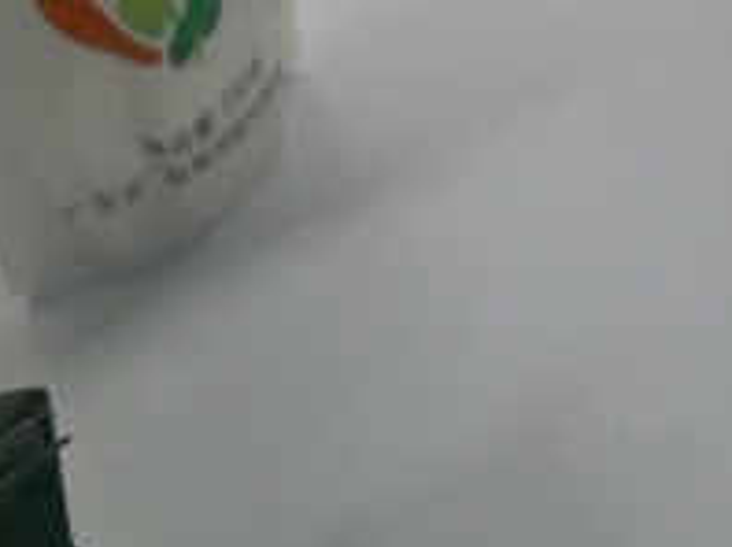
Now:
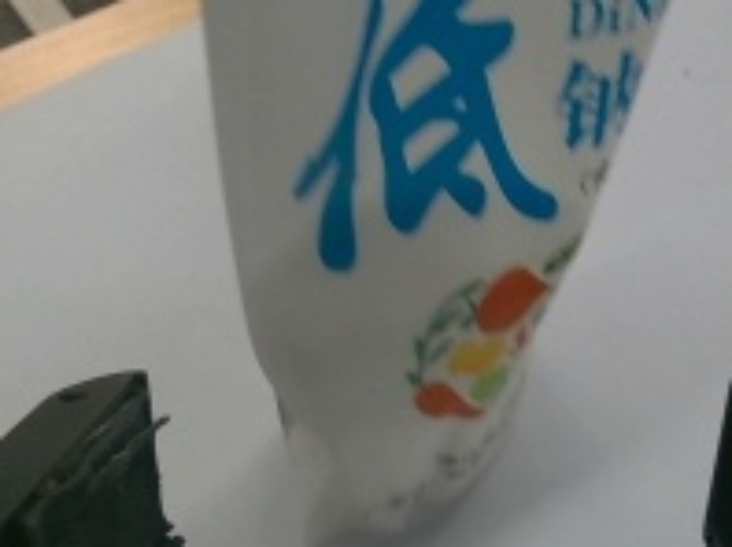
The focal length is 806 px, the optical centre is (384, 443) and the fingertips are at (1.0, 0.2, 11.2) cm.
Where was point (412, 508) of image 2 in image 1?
[135, 220]
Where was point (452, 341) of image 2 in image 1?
out of view
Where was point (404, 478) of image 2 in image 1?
[103, 167]
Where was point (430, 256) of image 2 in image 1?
out of view
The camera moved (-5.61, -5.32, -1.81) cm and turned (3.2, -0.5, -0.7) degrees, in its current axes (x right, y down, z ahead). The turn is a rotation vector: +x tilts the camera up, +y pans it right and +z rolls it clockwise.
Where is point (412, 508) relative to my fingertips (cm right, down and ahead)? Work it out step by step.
Same point in image 1: (135, 220)
Lens distortion: small
Without the rotation = (135, 220) rotated by (-3.2, 0.5, 0.7) degrees = (148, 265)
Disparity in x = 148 - 412 = -264 px
Pixels from centre = 148 - 384 = -236 px
Depth = (focal length * move right - pixels from centre * move ahead) / disparity = (806 * (-5.61) - (-236) * (-1.81)) / (-264) = (-4521.66 - 427.16) / (-264) = -4948.82 / (-264) = 18.7 cm
Right of the camera = (x - centre x) * depth / focal length = (412 - 384) * 18.7 / 806 = 0.6 cm
Down from the camera = (y - centre y) * depth / focal length = (508 - 443) * 18.7 / 806 = 1.5 cm
From the fingertips = (right, down, depth) - fingertips = (0.6, 1.5, 18.7) - (1.0, 0.2, 11.2) = (-0.4, 1.3, 7.5) cm
Is that point where the fingertips would close? no
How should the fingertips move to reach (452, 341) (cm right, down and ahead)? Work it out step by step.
Same point in image 1: out of view, so can't triangulate
Depth ~ 13.6 cm
Right of the camera = (x - centre x) * depth / focal length = (452 - 384) * 13.6 / 806 = 1.1 cm
Down from the camera = (y - centre y) * depth / focal length = (341 - 443) * 13.6 / 806 = -1.7 cm
From the fingertips = (right, down, depth) - fingertips = (1.1, -1.7, 13.6) - (1.0, 0.2, 11.2) = (0.1, -1.9, 2.4) cm
Is that point where the fingertips would close? no
